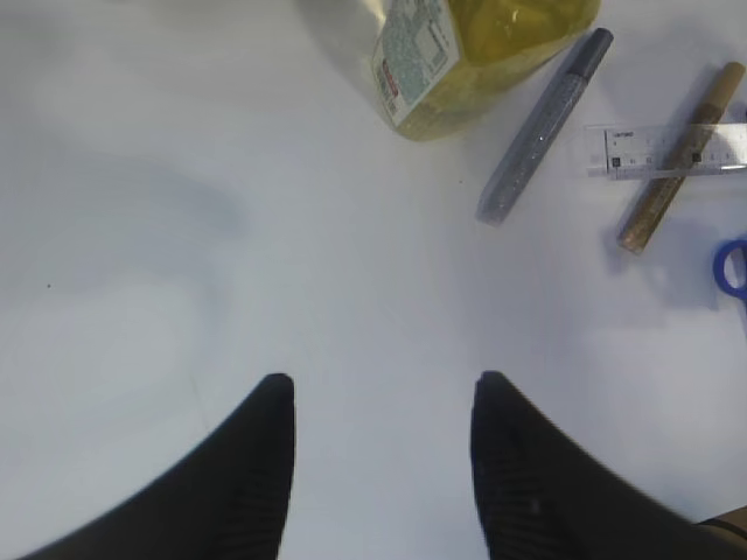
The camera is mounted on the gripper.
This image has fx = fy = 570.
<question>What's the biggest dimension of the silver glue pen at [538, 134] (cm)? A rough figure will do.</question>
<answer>Somewhere around 13 centimetres.</answer>
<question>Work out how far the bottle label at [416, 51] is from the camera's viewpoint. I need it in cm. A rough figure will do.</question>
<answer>Approximately 24 centimetres.</answer>
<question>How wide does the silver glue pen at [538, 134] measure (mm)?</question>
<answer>Around 17 millimetres, I'd say.</answer>
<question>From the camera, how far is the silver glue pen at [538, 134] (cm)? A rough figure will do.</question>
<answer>That's 33 centimetres.</answer>
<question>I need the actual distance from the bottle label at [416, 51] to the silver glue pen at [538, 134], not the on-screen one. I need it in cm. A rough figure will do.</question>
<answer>Best guess: 12 centimetres.</answer>
